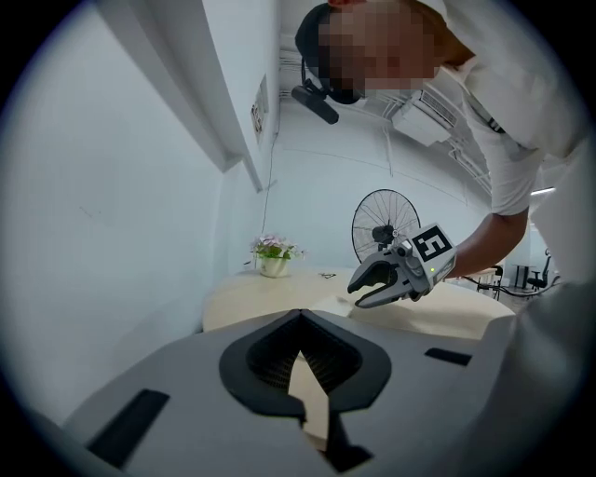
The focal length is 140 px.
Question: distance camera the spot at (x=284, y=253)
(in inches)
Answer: I'd say 22.1 inches.

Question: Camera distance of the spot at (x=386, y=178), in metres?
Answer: It's roughly 1.853 metres from the lens.

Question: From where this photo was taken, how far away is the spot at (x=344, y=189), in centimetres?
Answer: About 173.6 centimetres.

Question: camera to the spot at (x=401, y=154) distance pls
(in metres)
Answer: Close to 1.918 metres.

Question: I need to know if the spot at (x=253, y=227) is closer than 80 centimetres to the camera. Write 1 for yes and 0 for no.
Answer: 0

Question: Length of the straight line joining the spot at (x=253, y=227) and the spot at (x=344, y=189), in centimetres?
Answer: About 123.6 centimetres.

